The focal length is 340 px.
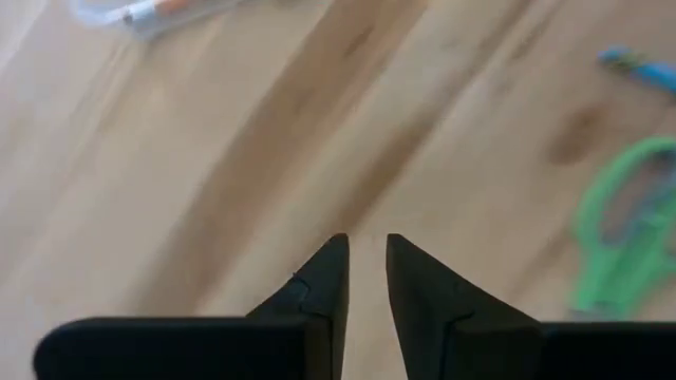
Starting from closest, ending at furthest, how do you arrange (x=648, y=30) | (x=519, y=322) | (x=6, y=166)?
(x=519, y=322) → (x=648, y=30) → (x=6, y=166)

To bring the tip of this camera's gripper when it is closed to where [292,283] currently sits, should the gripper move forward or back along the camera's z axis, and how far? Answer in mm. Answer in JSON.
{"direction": "back", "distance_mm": 37}

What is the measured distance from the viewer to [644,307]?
0.186 metres

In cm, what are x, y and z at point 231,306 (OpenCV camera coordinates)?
(-6.4, 6.6, 19.9)

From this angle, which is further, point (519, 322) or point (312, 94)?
point (312, 94)

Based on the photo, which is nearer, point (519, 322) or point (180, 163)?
point (519, 322)

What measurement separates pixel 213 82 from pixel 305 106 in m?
0.053

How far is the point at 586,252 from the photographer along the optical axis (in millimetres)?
184

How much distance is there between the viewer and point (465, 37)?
0.182m

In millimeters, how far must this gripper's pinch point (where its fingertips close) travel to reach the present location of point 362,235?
83

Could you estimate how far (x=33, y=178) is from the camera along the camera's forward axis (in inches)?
7.83

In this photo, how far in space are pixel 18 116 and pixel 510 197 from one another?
28.4 centimetres

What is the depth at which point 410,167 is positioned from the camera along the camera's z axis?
0.188 metres

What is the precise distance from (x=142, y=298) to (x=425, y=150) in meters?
0.186

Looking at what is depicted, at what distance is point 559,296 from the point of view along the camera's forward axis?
189 mm

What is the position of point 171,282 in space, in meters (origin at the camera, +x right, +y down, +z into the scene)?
(-0.099, 0.053, 0.200)

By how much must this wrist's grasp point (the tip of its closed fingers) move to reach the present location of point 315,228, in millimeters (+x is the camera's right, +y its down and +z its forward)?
(-24, 1, 84)

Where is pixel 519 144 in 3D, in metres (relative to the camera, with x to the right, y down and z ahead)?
(0.097, -0.026, 0.184)

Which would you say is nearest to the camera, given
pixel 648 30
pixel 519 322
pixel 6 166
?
pixel 519 322

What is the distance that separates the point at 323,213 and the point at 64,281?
0.161 m

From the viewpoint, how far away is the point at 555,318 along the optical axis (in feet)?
0.622

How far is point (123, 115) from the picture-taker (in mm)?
194

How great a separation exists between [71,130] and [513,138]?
25.0 centimetres

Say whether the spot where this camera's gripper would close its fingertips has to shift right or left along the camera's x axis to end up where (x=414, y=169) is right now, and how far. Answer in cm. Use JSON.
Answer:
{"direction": "right", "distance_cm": 3.0}

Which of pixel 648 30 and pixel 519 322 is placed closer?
pixel 519 322

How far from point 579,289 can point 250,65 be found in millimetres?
219

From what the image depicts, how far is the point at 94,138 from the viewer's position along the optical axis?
196 millimetres
